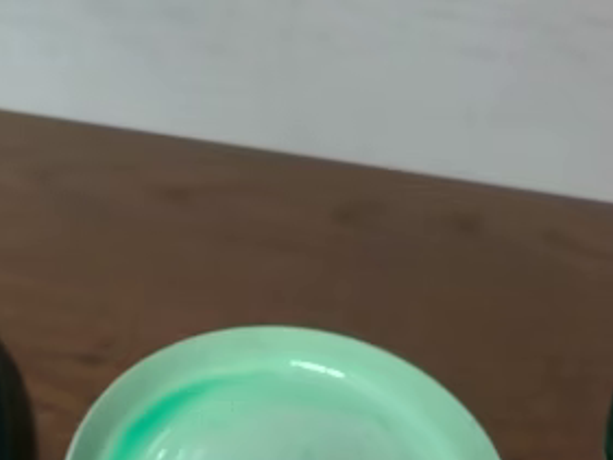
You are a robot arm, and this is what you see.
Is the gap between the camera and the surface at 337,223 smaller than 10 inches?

no

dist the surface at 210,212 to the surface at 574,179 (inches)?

12.8 inches

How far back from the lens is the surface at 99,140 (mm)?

631 millimetres

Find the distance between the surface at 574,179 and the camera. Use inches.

25.3 inches

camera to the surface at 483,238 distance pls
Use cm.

56.8 centimetres

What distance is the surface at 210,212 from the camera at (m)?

0.547 metres

